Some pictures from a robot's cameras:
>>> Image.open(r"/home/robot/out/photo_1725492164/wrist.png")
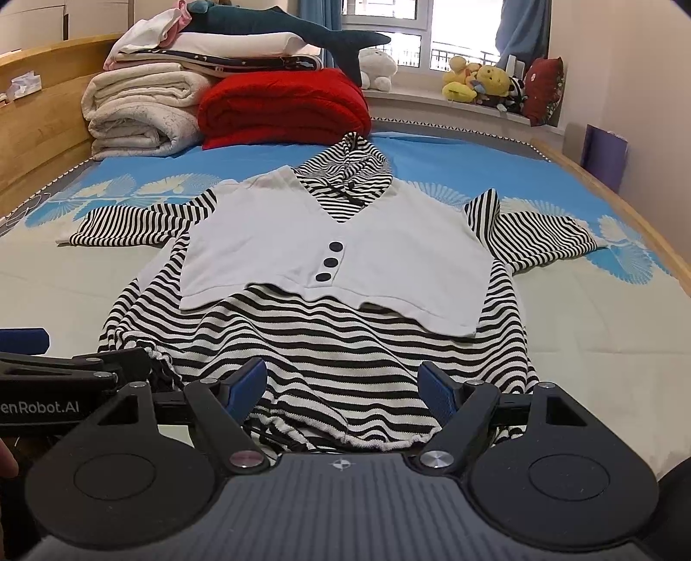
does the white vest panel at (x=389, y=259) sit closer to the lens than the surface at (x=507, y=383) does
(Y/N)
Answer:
N
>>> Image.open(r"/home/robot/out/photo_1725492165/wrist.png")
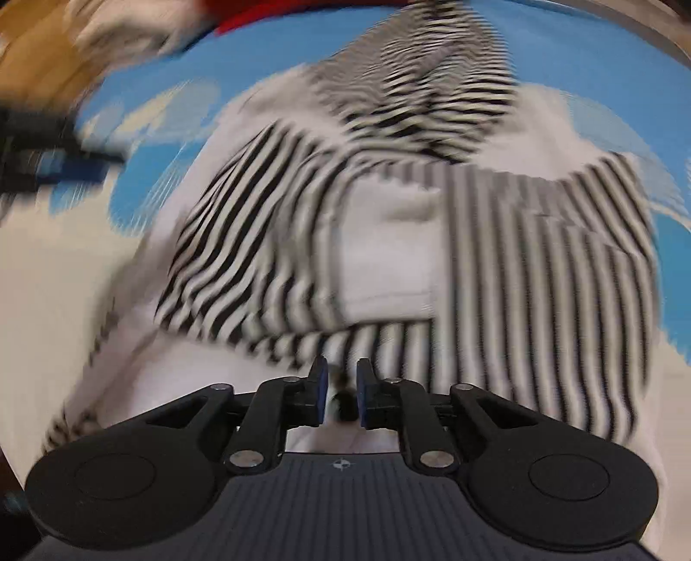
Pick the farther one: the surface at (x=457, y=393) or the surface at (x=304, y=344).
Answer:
the surface at (x=304, y=344)
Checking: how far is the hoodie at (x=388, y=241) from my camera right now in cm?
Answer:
22.6 centimeters
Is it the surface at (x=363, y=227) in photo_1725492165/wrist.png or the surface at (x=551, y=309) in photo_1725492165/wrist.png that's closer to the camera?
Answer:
the surface at (x=551, y=309) in photo_1725492165/wrist.png
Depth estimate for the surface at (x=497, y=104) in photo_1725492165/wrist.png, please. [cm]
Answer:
25.0 centimeters
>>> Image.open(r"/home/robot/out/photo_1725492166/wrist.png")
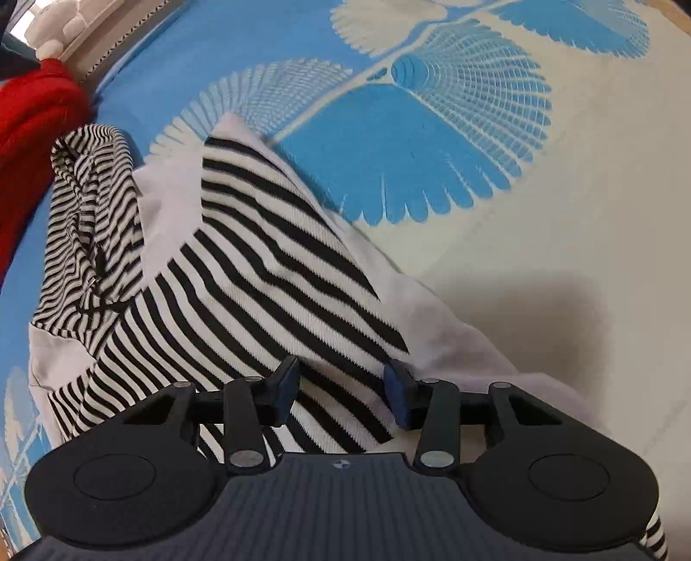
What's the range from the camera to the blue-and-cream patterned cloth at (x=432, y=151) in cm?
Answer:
19.5 centimeters
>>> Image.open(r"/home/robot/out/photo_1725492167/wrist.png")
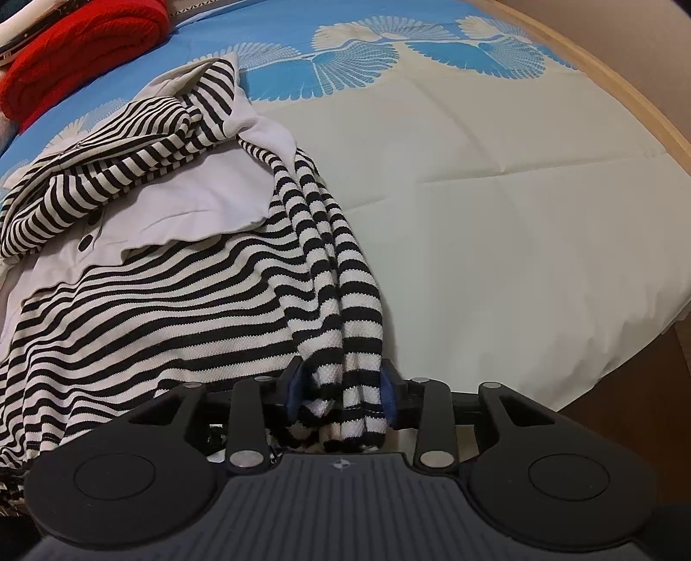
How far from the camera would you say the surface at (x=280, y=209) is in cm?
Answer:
23.7 centimeters
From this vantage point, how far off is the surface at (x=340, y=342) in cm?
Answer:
14.7 centimeters
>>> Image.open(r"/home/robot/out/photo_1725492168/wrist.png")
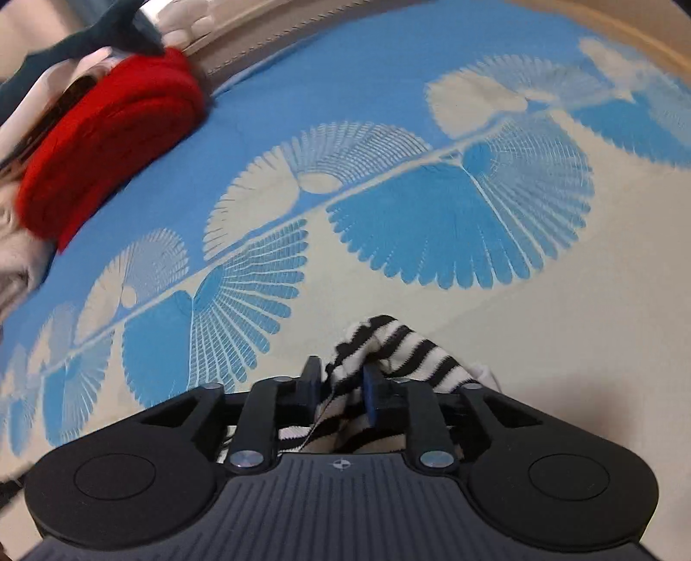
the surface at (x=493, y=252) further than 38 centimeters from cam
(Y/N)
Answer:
N
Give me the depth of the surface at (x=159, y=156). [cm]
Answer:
61.1 centimeters
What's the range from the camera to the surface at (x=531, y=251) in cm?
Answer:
20.7 centimeters
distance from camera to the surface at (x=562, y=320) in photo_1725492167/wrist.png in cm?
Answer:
19.9 centimeters
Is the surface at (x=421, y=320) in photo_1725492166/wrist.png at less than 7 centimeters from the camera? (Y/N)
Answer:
N
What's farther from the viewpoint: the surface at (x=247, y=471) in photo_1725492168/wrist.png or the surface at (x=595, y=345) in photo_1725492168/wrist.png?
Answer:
the surface at (x=595, y=345) in photo_1725492168/wrist.png
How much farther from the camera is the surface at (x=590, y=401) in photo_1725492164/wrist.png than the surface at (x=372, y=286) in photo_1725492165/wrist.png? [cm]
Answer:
5.7 centimeters
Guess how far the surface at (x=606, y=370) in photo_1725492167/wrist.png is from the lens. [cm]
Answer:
17.9 centimeters
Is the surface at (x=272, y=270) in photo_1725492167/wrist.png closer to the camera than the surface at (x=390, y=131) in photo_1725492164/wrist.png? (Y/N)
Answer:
Y
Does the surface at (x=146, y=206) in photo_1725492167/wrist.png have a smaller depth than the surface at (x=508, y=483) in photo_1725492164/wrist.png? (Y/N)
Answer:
N
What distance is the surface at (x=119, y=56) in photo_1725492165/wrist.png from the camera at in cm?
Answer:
61.4 centimeters
